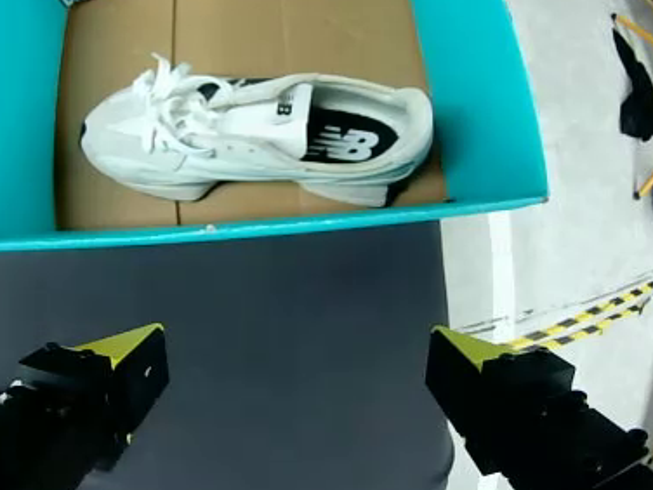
Of point (462, 315) and the shoebox at pixel (2, 89), the more distant from the viewpoint is point (462, 315).
From where the picture was taken, point (336, 4) is about thirty-two centimetres away.
Looking through the camera, point (289, 263) is about thirty-three centimetres away.
The camera sees point (7, 192) at a depth of twenty-two centimetres.
The distance from point (462, 315) to the shoebox at pixel (2, 89) is one hundred twenty-eight centimetres.
Point (501, 306) sits one hundred nineteen centimetres from the camera.
